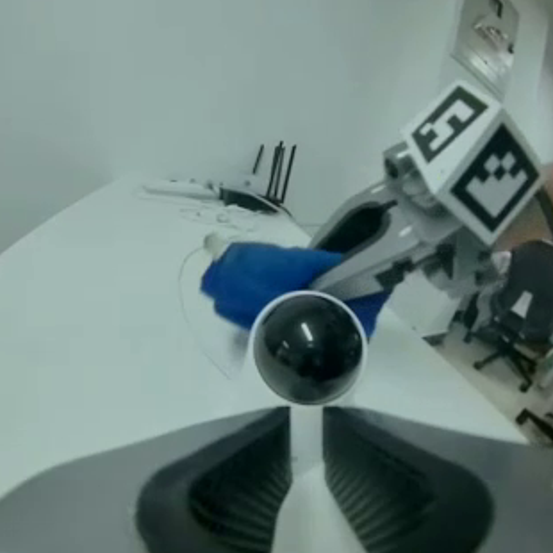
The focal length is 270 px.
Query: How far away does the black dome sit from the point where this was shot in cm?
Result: The distance between the lens and the black dome is 13.0 cm.
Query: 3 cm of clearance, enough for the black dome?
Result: No
